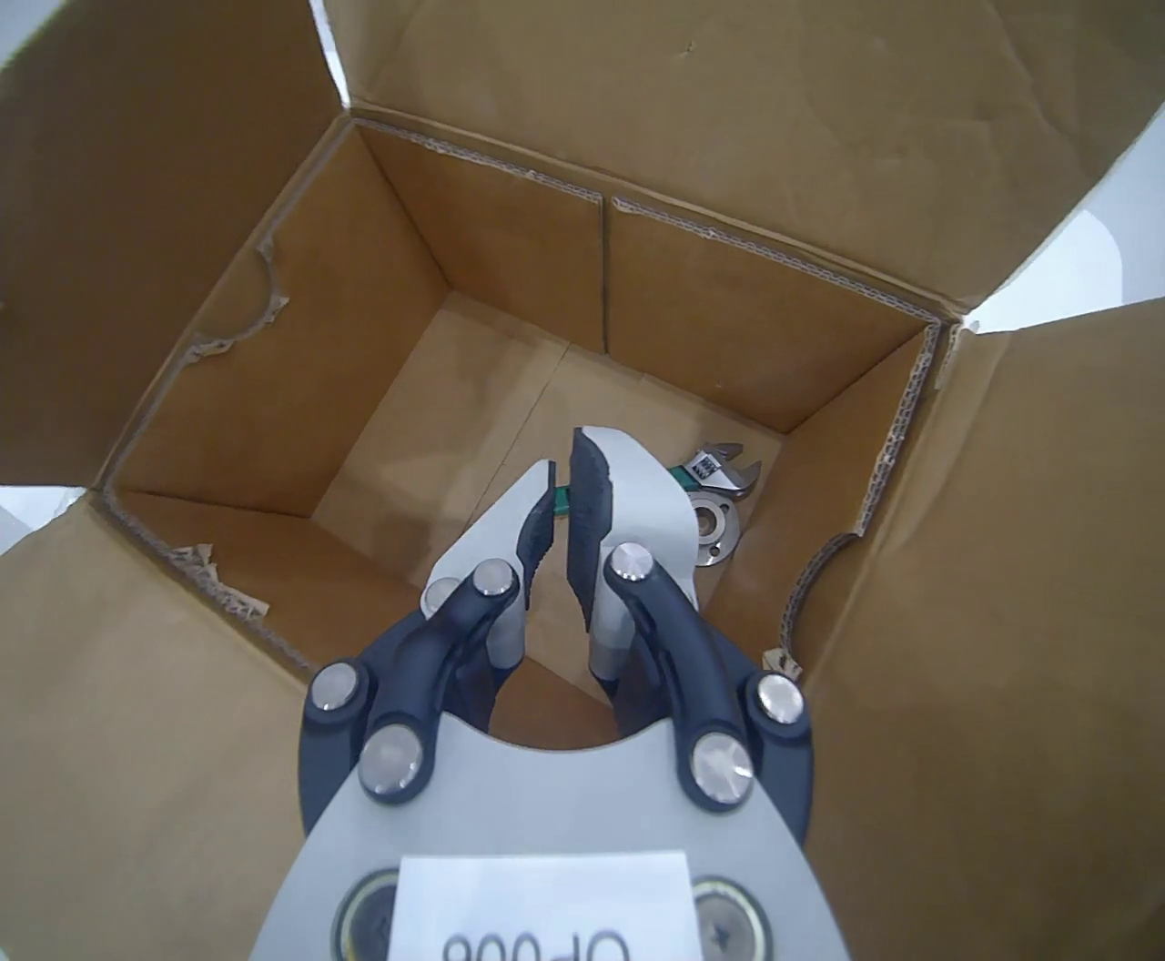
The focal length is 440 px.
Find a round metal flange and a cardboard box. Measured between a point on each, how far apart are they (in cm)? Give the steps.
Round metal flange: pixel (717, 519), depth ≈ 28.5 cm
Cardboard box: pixel (297, 331), depth ≈ 25.3 cm
Gap across the image ≈ 28.2 cm
Depth gap = 28.5 − 25.3 = 3.2 cm
Total distance = √(gap across the image² + depth gap²) = √(28.2² + 3.2²) = 28.4 cm
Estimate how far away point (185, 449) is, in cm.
22.1
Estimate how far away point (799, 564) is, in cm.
17.9
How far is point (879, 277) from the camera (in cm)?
15.9
